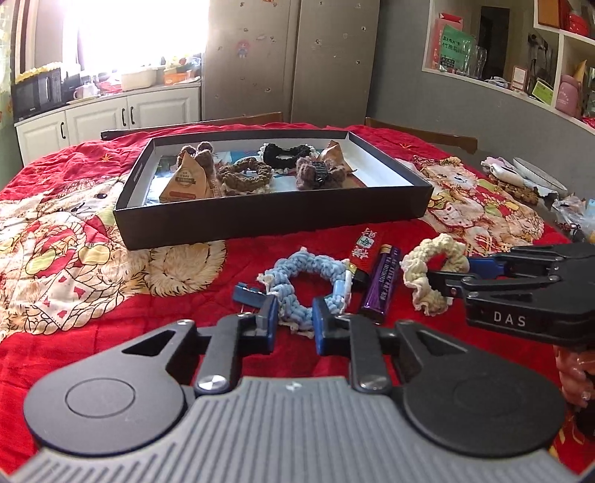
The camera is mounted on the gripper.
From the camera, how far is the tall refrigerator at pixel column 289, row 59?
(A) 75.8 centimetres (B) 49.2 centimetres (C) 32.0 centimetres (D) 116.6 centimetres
(D)
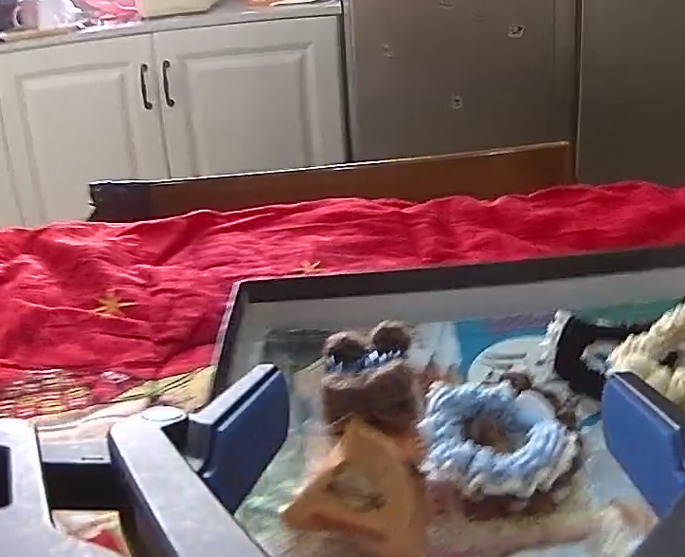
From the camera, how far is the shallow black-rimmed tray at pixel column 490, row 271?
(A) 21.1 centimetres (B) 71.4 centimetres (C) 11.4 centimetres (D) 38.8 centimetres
(D)
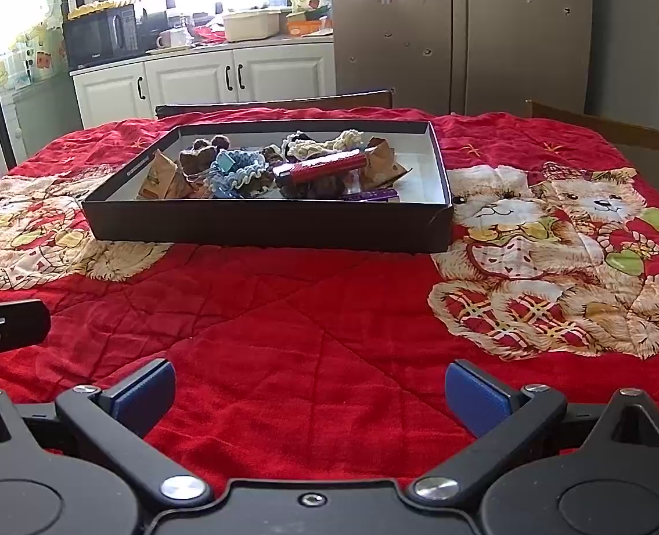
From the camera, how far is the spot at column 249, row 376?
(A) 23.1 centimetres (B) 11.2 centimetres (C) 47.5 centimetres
(A)
